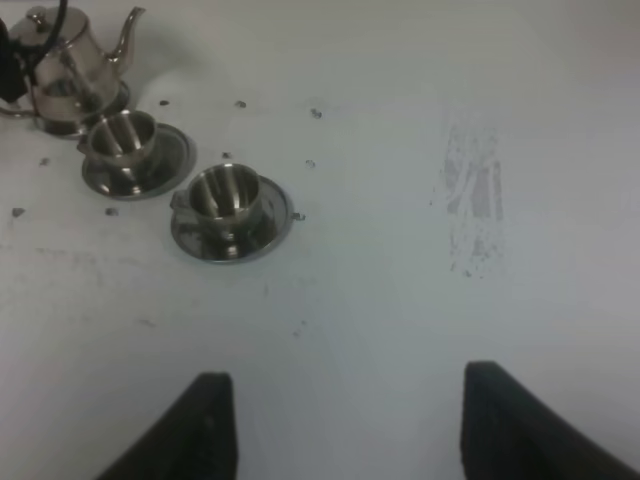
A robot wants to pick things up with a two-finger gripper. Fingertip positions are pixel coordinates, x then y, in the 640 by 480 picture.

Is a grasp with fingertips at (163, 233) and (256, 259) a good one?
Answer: No

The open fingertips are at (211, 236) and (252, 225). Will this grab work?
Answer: No

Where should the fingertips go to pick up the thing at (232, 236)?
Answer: [[174, 240], [288, 221]]

